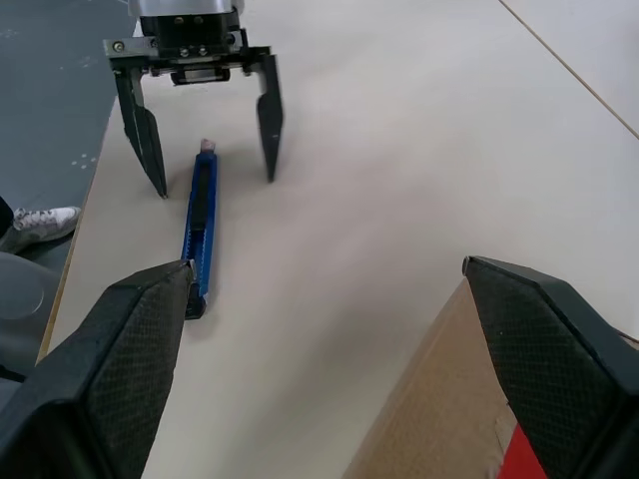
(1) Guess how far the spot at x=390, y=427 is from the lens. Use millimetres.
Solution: roughly 164 mm
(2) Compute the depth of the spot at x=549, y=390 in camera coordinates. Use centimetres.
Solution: roughly 6.8 cm
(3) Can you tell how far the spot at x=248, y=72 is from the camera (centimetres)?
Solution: roughly 24.0 cm
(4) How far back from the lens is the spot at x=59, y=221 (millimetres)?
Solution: roughly 1091 mm
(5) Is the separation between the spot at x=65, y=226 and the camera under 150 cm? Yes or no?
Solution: yes
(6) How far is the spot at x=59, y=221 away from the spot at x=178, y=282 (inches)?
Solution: roughly 47.8 in
